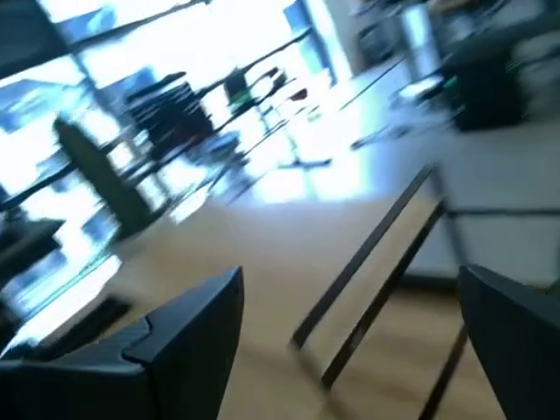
The estimated depth of the point at (327, 151) from the camera is 3.57 metres.
The z-distance from the camera to the point at (434, 244) is 1.89 metres.
The distance from the camera to the point at (380, 155) is 3.10 metres.
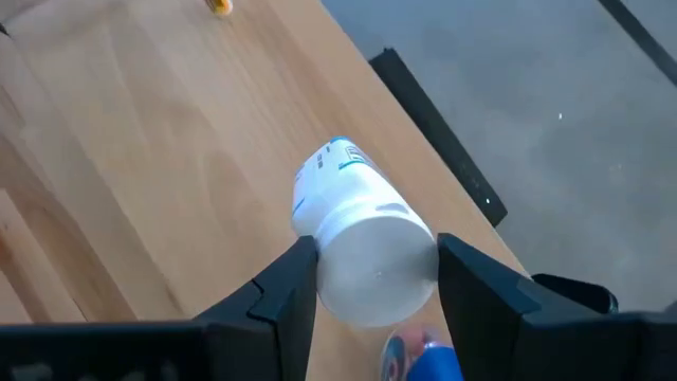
The estimated depth of the point at (329, 348) from the camera is 0.22 metres.
The z-distance from the camera to the point at (202, 47) is 0.24 metres.
The distance from the camera to the point at (602, 221) is 1.26 metres.
